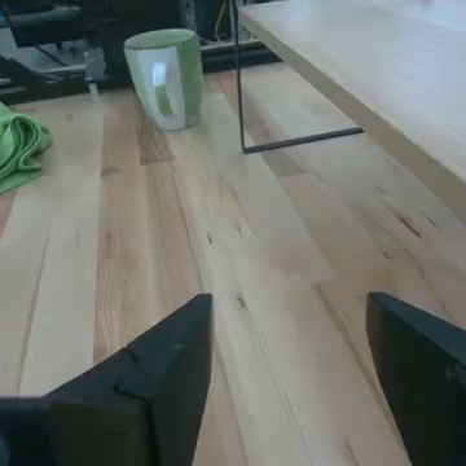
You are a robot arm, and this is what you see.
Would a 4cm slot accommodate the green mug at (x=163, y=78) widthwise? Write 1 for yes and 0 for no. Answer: 0
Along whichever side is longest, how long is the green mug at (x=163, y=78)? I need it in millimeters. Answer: 128
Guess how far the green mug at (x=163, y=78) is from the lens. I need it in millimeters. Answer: 465
